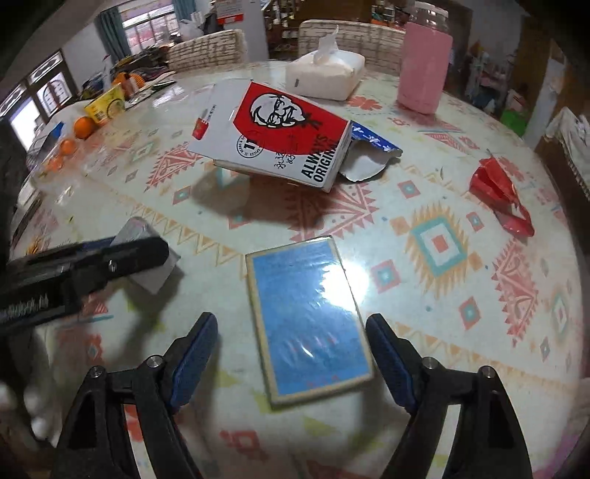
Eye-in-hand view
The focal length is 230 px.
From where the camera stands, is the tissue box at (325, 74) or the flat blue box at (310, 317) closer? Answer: flat blue box
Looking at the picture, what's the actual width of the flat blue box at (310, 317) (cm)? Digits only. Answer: 5.4
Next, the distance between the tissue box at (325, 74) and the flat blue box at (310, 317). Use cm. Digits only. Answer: 30.0
